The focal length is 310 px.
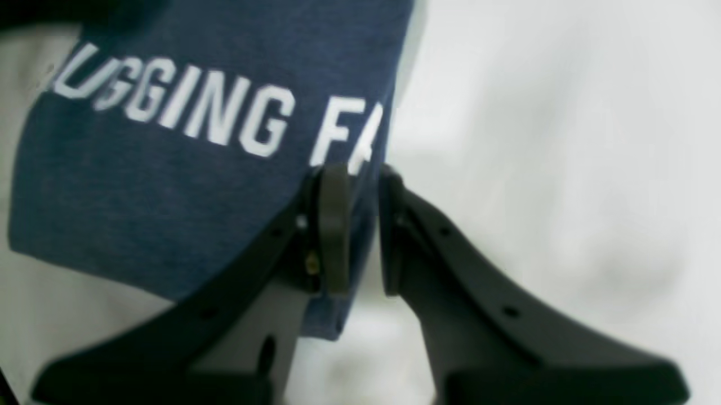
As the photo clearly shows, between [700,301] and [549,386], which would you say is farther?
[700,301]

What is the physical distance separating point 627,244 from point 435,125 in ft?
0.351

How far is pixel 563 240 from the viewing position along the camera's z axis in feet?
0.485

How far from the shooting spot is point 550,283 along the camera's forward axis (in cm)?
14.6

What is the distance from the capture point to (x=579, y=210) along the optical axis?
0.488 ft

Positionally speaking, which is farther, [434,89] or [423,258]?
[434,89]

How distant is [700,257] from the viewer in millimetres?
136

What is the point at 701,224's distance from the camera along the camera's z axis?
0.455 ft

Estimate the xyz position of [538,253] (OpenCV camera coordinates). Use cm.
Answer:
(8.5, 2.5, 14.9)

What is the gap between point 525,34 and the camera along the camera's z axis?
166 mm

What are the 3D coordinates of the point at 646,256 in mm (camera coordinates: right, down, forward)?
(131, 25, 140)

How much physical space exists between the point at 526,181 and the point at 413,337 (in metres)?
0.097

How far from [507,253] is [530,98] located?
0.082 metres

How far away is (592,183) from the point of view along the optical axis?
150 millimetres

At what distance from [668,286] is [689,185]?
4.9 centimetres

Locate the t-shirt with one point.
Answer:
(169,186)

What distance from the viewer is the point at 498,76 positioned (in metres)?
0.165

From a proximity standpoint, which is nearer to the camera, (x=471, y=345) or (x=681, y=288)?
(x=471, y=345)
